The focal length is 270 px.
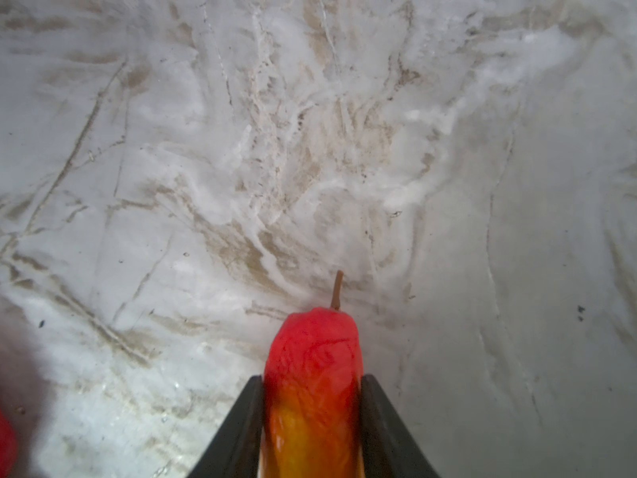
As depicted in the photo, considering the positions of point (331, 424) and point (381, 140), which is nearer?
point (331, 424)

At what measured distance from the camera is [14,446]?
102 mm

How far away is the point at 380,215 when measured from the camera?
131mm

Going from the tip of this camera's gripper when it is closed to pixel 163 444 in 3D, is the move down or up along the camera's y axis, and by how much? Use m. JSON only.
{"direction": "down", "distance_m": 0.032}

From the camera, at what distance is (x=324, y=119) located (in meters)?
0.136

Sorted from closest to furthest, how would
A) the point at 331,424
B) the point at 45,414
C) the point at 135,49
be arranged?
the point at 331,424
the point at 45,414
the point at 135,49

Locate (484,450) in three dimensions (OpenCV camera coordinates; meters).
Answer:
(0.073, 0.087, 0.121)

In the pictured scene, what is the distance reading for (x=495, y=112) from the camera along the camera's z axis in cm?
14.3

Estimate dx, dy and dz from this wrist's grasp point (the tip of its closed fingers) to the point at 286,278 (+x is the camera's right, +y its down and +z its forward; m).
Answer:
(-0.012, -0.032, 0.030)

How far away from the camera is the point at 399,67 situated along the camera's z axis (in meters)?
0.142

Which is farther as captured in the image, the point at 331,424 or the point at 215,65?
the point at 215,65

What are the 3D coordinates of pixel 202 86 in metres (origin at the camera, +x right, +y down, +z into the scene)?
(-0.059, -0.072, 0.134)

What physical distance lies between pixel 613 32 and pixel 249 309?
0.802 feet

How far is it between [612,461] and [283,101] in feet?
0.716

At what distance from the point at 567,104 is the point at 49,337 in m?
0.275

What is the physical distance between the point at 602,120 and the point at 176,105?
8.82 inches

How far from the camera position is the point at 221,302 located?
4.77 inches

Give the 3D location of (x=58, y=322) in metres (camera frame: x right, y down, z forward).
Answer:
(-0.114, 0.035, 0.115)

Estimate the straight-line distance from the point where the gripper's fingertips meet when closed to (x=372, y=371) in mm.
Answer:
39

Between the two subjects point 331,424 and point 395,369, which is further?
point 395,369

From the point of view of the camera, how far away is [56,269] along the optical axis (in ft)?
0.388

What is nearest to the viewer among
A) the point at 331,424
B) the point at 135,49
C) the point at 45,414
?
the point at 331,424

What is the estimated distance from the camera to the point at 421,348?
12.5 centimetres

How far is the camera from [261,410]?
0.277 ft

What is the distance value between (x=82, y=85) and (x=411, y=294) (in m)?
0.188

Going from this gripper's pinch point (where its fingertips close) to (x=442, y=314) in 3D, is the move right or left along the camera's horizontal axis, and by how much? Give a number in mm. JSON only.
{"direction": "right", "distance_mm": 61}

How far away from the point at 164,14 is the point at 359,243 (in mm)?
151
